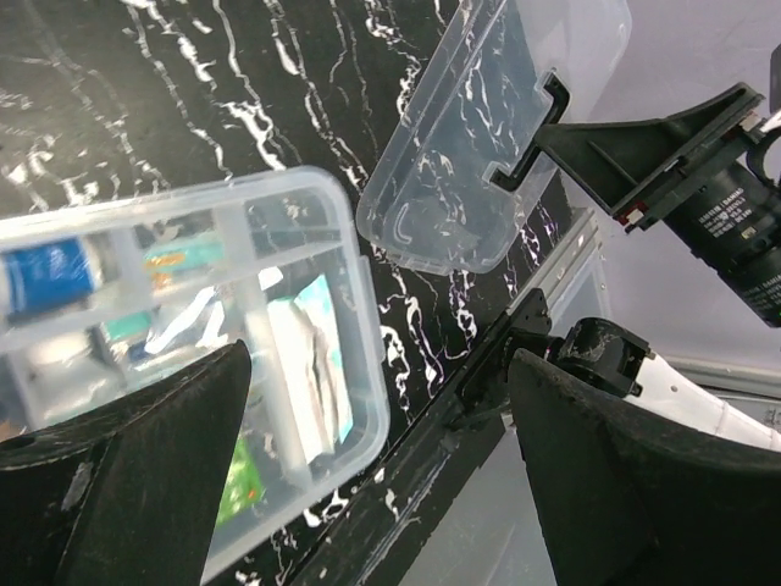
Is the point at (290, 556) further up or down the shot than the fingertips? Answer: In the shot, the point at (290, 556) appears further down.
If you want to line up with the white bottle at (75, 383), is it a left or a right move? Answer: From what I can see, left.
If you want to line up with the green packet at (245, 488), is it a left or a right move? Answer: From what I can see, left.
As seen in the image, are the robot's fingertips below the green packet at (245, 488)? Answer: No.
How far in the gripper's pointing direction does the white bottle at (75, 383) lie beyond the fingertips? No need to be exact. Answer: Something like 4 cm.
